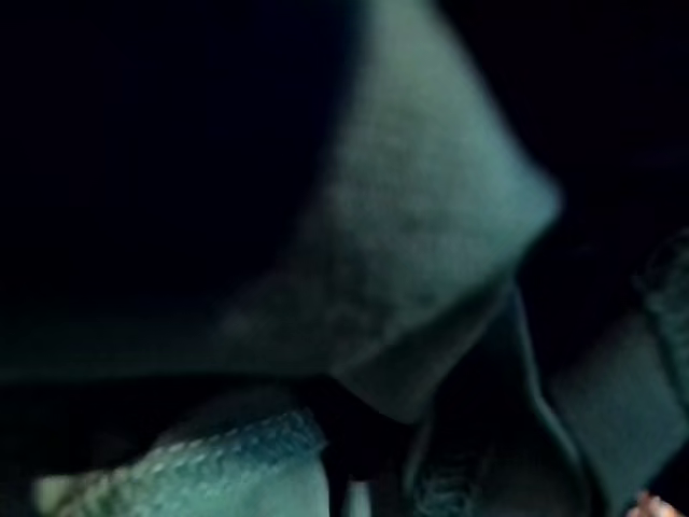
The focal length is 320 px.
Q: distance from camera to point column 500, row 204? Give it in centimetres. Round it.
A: 5 centimetres
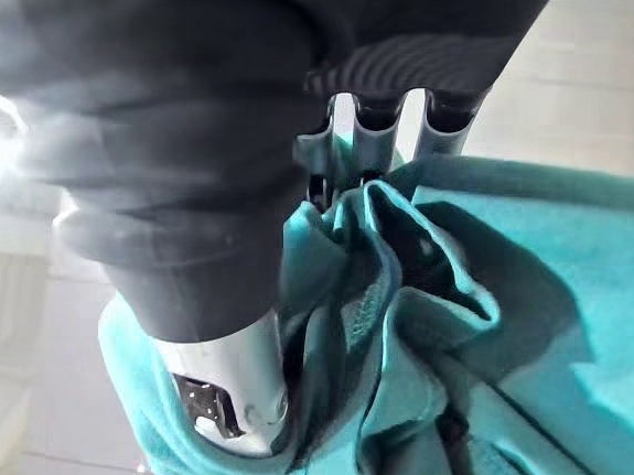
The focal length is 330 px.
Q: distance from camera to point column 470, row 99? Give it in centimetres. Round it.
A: 9 centimetres
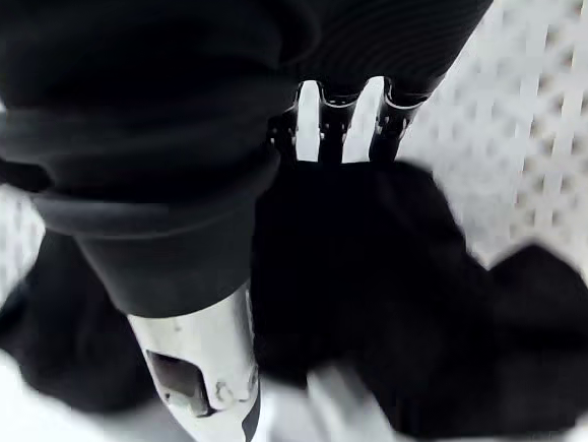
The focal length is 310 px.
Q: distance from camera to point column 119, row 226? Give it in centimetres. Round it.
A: 5 centimetres
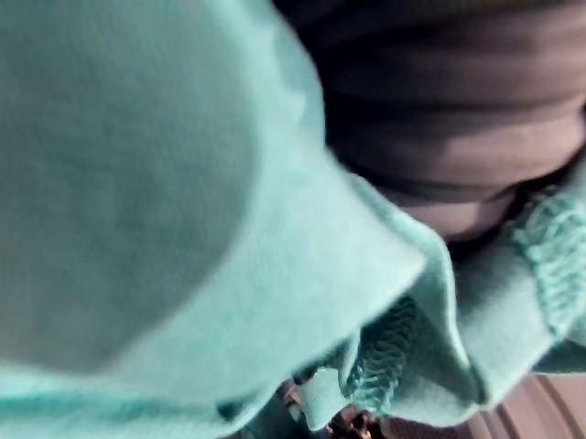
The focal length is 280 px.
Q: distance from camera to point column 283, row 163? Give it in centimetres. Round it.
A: 4 centimetres
